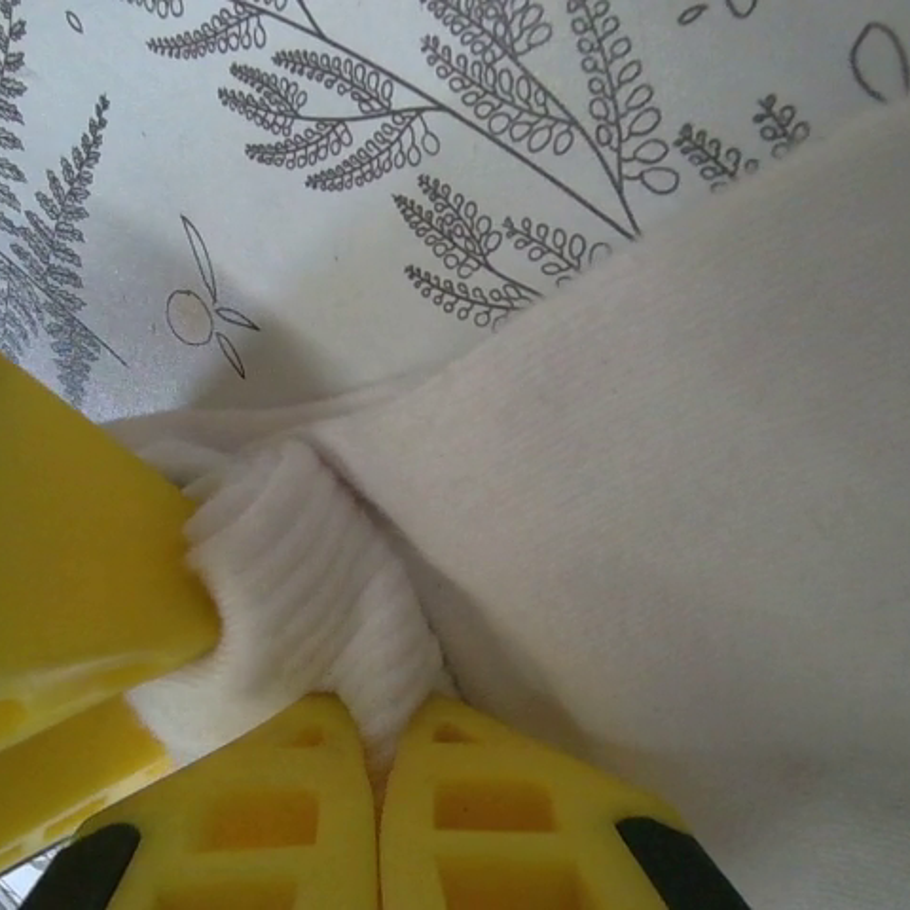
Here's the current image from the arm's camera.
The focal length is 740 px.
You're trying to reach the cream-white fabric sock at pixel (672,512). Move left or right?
Right.
